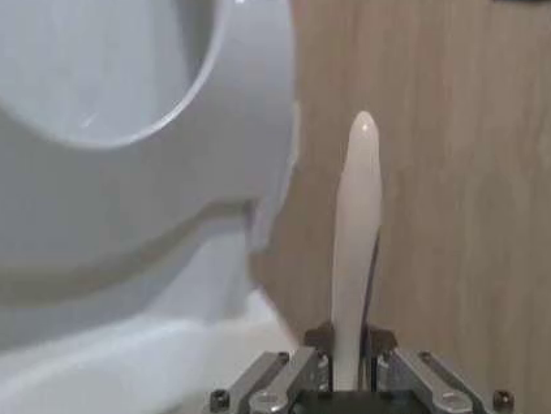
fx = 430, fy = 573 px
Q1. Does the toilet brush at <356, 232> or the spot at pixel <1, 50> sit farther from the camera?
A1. spot at pixel <1, 50>

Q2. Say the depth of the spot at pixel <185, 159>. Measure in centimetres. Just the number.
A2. 34.1

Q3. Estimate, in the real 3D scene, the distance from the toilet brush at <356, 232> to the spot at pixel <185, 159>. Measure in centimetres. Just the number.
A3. 19.8

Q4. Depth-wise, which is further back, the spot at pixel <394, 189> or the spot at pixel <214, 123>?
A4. spot at pixel <394, 189>

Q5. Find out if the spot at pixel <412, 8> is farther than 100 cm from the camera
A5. No

